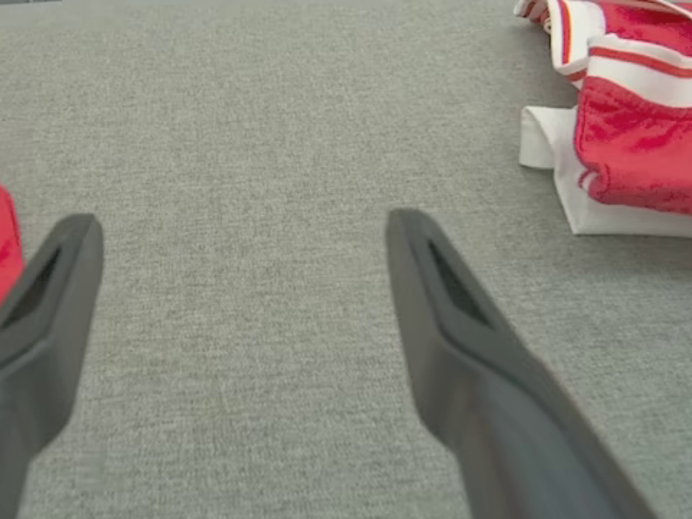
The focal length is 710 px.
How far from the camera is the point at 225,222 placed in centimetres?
25.3

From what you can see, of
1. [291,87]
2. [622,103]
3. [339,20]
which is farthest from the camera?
[339,20]

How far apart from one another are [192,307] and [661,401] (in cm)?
13.6

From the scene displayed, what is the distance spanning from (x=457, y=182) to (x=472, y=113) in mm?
52

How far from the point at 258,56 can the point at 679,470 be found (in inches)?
9.58

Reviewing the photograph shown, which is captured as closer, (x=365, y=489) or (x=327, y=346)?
(x=365, y=489)

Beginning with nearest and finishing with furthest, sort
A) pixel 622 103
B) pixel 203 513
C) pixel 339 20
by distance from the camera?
pixel 203 513
pixel 622 103
pixel 339 20

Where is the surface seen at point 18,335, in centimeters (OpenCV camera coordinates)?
(-3.8, 0.9, 7.9)

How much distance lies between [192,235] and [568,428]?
0.612 feet

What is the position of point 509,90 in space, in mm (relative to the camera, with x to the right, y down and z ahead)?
(73, -77, 333)

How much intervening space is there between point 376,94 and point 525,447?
265mm

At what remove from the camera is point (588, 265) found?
0.834 feet

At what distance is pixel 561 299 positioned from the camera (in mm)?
243

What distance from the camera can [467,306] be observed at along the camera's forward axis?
9.2 cm

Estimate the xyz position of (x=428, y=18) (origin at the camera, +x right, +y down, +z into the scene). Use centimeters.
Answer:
(4.6, -13.3, 39.3)

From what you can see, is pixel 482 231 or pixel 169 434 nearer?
pixel 169 434

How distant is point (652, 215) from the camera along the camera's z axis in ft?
0.84

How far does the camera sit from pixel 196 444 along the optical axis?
195 millimetres

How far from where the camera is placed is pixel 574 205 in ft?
0.86

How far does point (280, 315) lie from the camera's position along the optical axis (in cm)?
22.6

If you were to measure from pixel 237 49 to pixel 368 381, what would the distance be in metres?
0.21

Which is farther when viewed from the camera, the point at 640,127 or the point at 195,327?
the point at 640,127

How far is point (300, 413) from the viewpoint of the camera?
0.672ft
